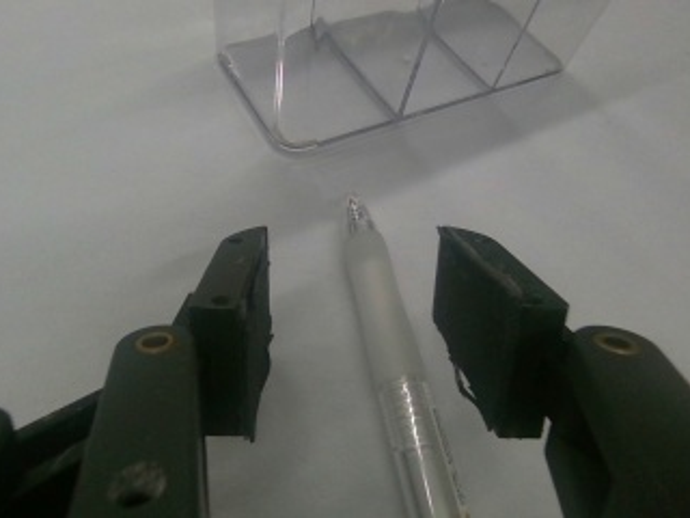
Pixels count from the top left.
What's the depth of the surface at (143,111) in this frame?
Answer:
147 mm
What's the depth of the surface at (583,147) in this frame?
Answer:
170 mm
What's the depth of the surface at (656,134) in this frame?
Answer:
180 mm
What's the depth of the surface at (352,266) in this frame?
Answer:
124 mm
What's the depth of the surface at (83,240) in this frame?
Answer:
118 mm
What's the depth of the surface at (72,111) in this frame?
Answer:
142 mm
